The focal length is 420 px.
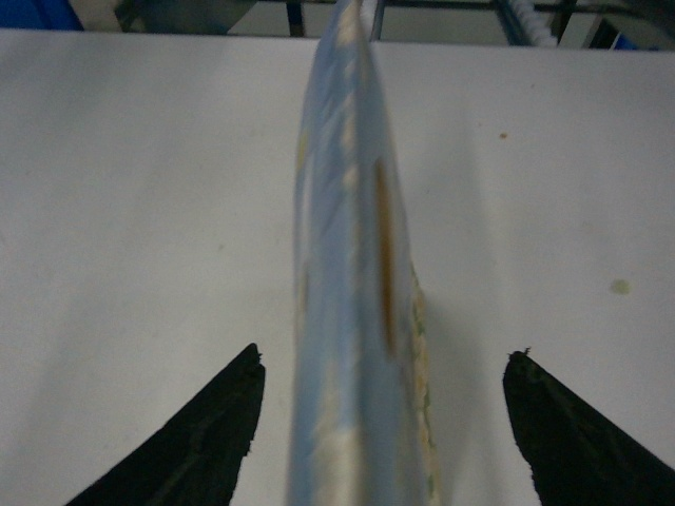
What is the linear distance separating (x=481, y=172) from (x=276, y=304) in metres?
0.157

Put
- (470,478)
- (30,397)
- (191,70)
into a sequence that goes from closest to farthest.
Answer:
(470,478)
(30,397)
(191,70)

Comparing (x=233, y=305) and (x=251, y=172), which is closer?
(x=233, y=305)

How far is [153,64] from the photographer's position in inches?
13.80

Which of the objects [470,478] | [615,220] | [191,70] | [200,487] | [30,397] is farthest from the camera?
[191,70]

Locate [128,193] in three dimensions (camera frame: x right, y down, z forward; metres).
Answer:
(-0.143, -0.044, 0.277)

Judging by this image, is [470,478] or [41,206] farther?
[41,206]

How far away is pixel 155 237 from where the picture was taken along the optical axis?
0.257 meters

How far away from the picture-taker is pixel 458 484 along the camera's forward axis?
182 mm

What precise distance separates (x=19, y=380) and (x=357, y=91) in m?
0.232

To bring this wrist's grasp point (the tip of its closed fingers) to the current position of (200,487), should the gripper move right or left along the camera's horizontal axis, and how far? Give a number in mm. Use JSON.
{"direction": "left", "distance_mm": 33}

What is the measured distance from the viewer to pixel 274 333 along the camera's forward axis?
22.3 centimetres

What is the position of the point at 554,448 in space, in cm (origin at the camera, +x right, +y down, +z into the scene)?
(4.0, 3.6, 8.1)

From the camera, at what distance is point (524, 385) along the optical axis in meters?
0.090

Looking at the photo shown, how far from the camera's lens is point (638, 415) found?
0.646ft

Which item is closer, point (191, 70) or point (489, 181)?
point (489, 181)

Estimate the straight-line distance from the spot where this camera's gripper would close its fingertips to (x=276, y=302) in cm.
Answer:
14.0

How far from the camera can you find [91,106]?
0.325m

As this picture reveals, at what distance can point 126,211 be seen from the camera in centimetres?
26.9

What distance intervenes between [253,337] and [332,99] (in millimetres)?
160

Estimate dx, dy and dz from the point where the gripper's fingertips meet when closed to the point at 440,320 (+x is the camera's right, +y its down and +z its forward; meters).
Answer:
(0.040, 0.009, 0.122)

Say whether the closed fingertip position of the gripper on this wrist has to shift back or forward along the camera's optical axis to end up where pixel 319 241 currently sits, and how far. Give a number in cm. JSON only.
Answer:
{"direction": "back", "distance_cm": 2.7}

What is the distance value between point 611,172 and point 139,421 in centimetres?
31.2

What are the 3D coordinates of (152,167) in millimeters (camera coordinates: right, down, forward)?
(-133, -63, 289)

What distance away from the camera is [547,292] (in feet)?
0.757

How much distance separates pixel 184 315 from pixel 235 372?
15.7 cm

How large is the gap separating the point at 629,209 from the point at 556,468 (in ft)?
0.769
